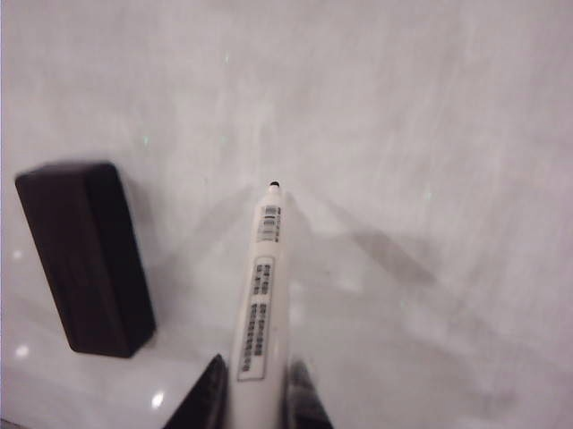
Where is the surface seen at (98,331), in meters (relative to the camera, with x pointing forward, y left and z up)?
(0.258, 0.122, -0.075)

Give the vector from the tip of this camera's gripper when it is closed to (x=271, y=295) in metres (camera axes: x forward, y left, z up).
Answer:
(0.020, -0.003, 0.014)

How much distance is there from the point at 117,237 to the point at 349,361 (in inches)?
6.26

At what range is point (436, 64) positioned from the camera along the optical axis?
0.585 feet

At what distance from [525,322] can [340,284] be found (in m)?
0.097

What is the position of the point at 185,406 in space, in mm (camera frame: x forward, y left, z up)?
(79, 20, -37)

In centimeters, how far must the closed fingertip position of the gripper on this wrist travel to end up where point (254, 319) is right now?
1.5

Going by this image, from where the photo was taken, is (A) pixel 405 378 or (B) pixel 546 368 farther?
(A) pixel 405 378

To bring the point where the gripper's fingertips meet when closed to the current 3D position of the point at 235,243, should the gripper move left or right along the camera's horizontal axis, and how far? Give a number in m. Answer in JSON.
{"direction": "left", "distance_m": 0.024}

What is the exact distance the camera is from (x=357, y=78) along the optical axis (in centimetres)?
18.8

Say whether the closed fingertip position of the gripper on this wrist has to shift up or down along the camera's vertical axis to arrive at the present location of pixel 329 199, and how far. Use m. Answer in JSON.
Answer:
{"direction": "up", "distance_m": 0.044}

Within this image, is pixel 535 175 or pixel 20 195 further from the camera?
pixel 20 195

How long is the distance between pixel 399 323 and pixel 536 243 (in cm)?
8.3

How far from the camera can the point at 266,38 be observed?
19.2cm

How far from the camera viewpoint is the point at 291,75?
19.6cm

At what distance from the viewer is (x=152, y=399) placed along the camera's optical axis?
1.023ft

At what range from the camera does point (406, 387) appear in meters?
0.248

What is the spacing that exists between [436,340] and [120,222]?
0.196m

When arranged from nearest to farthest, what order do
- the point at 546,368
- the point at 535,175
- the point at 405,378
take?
the point at 535,175 < the point at 546,368 < the point at 405,378

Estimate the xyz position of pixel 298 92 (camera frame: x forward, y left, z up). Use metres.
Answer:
(0.198, -0.003, 0.059)

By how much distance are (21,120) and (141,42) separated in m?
0.100

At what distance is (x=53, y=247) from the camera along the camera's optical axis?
241mm

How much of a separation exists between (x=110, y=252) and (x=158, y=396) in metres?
0.136

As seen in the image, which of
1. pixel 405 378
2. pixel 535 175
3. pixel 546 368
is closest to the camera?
pixel 535 175

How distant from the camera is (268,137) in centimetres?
21.0

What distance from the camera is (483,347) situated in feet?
0.737

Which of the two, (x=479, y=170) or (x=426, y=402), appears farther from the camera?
(x=426, y=402)
